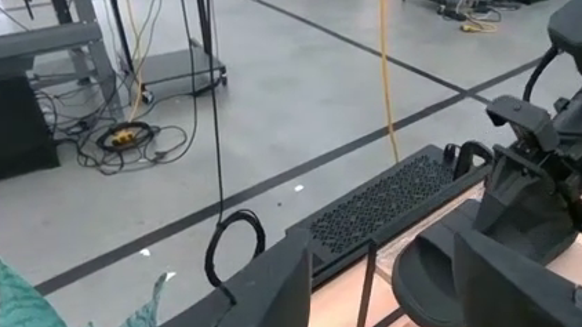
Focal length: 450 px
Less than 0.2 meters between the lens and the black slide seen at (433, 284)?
nope
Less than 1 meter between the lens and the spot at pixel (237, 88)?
nope
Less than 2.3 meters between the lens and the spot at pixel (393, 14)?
nope
